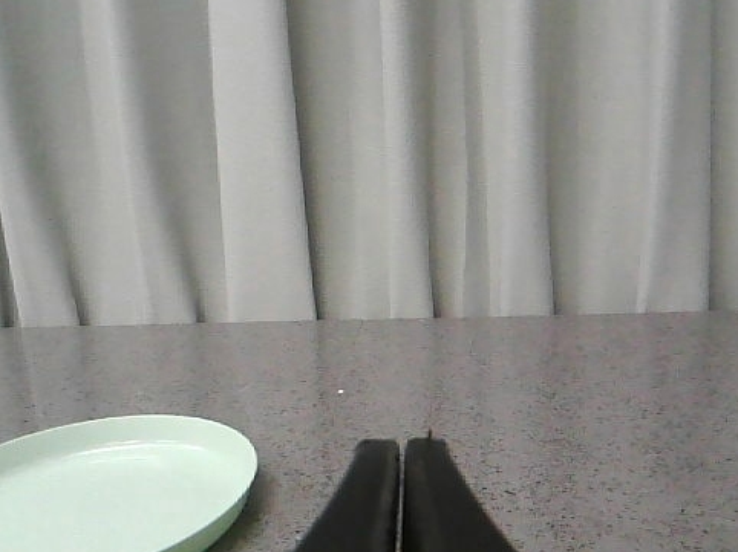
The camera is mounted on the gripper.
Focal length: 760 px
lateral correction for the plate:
0.17 m to the left.
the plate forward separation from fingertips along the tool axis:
0.23 m.
